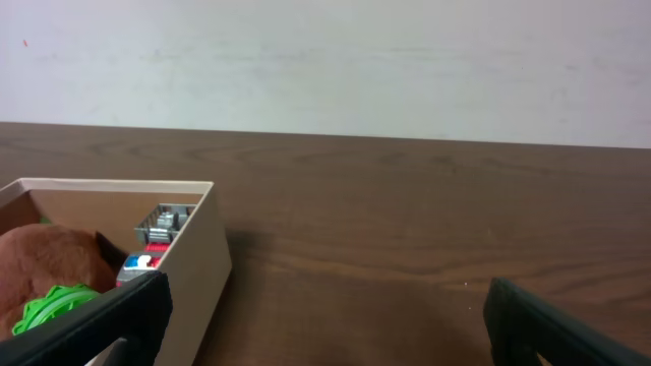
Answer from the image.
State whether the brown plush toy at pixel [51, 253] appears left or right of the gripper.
Left.
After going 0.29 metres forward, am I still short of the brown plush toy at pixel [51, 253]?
No.
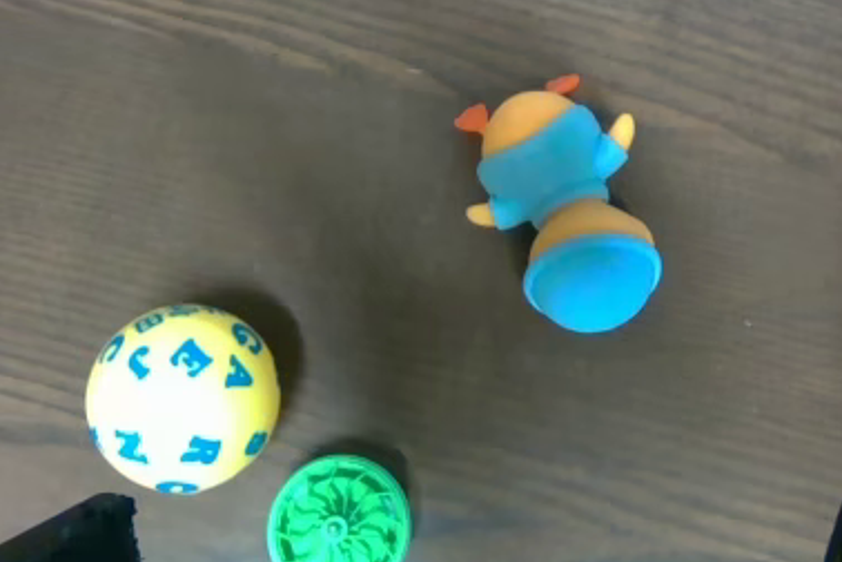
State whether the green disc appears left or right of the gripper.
Left.
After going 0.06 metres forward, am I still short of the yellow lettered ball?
Yes.
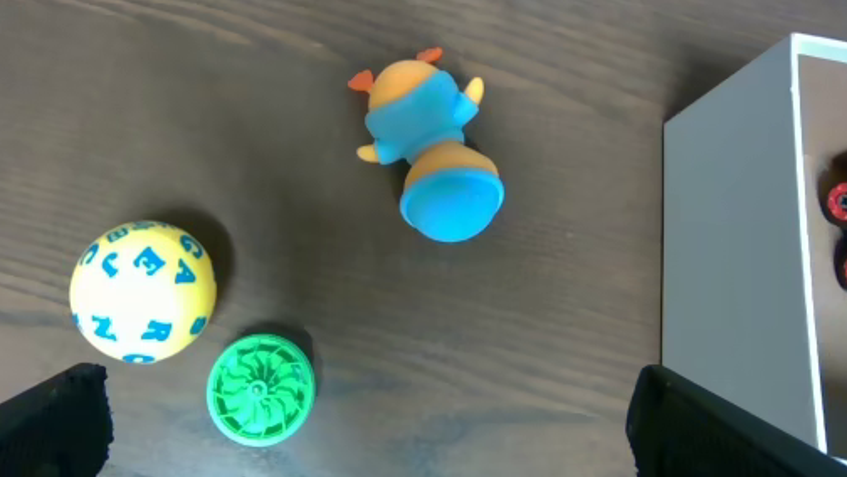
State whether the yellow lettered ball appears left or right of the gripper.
Left.
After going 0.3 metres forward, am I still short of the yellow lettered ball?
No.
